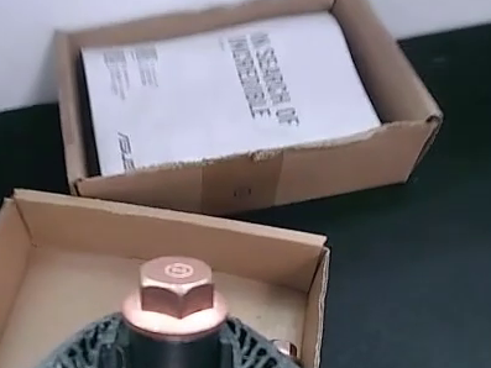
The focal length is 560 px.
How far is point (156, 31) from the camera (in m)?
0.33
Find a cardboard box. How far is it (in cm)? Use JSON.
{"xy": [377, 157], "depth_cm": 29.8}
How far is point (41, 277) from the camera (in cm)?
29.7
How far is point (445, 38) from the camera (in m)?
0.39
